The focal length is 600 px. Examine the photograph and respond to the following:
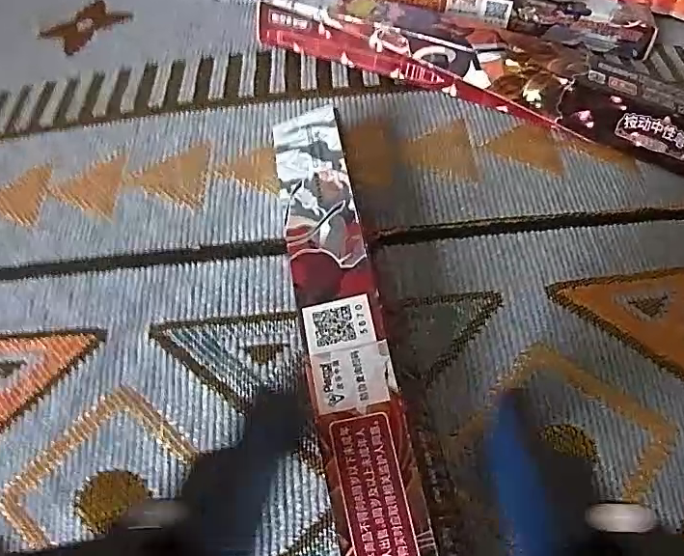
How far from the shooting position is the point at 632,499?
116 millimetres

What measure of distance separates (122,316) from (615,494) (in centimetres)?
12.7

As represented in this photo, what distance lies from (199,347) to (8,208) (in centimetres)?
8.5

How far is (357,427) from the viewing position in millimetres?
112

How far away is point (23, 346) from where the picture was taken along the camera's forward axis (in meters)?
0.141

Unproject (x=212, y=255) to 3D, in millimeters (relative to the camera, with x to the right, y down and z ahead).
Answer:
(-34, -6, 155)

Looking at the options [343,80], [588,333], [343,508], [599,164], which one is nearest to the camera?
[343,508]

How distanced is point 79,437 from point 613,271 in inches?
5.61

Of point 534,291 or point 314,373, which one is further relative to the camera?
point 534,291

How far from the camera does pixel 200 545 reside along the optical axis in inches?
3.07

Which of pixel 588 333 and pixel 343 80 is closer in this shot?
pixel 588 333

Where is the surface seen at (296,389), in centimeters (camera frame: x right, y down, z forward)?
(-1.0, 2.5, 13.0)

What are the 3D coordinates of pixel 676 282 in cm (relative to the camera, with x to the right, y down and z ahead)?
(9.2, 0.2, 14.6)

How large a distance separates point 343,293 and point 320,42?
10.5 centimetres

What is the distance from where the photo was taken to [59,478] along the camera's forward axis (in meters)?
0.122

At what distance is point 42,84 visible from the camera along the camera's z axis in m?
0.199

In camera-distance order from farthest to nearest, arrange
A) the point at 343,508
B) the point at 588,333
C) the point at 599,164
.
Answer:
the point at 599,164 → the point at 588,333 → the point at 343,508

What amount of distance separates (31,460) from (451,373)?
10.4 centimetres

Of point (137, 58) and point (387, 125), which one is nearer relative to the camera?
point (387, 125)

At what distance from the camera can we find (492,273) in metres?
0.149

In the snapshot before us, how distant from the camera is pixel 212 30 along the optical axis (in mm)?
212

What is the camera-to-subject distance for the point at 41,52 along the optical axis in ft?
0.695
